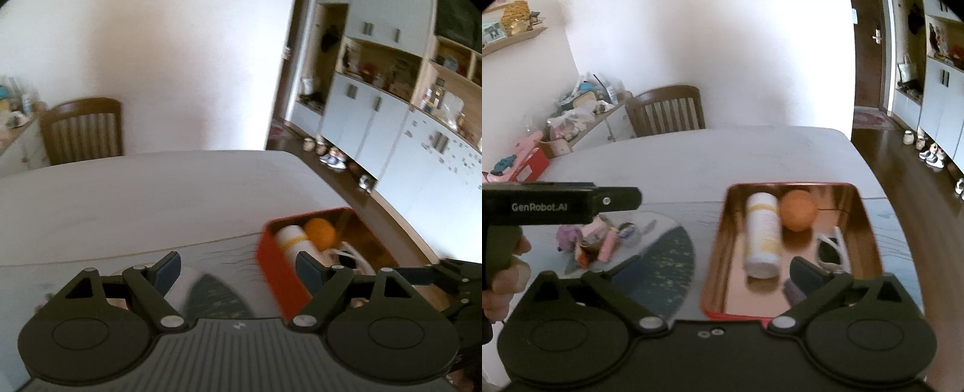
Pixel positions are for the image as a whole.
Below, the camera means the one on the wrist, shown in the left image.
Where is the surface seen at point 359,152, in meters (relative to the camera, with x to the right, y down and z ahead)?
(1.218, -0.494, 2.006)

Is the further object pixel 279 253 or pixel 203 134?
pixel 203 134

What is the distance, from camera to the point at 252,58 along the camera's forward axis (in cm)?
102.5

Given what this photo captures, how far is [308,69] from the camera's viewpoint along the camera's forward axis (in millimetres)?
2528

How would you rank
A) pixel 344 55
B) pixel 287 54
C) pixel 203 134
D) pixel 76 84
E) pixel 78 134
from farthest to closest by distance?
1. pixel 287 54
2. pixel 344 55
3. pixel 203 134
4. pixel 78 134
5. pixel 76 84

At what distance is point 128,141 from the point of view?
1.077m

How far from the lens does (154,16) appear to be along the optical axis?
71.7 centimetres

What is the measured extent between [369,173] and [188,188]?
2124mm

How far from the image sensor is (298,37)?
2.290 meters

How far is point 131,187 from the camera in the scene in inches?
16.78

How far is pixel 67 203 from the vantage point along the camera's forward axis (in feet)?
1.175

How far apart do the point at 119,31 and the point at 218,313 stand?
3.732 ft

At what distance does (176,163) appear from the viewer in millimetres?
516

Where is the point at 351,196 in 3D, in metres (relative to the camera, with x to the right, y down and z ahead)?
(1.046, -0.047, 1.900)

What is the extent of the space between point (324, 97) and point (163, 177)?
277.3cm

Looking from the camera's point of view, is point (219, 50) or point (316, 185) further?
point (219, 50)

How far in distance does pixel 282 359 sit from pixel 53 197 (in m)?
0.517
